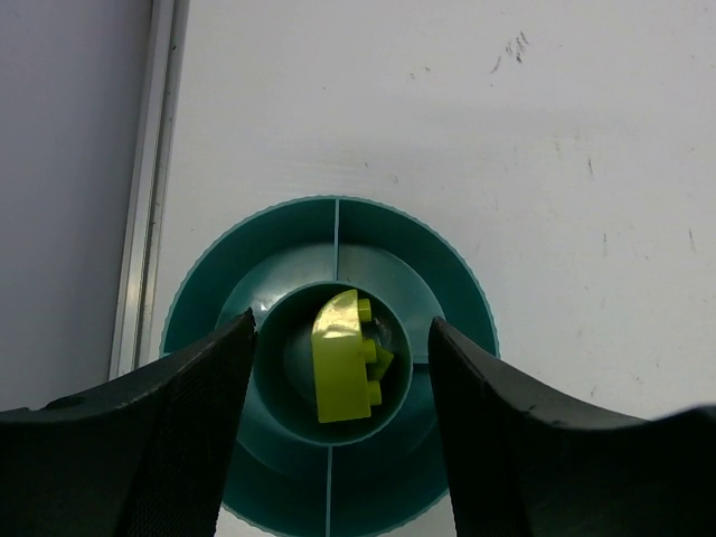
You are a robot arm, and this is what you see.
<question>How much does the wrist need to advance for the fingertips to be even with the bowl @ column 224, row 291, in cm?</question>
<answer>5.6 centimetres.</answer>
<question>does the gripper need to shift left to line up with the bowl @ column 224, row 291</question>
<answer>Yes.</answer>
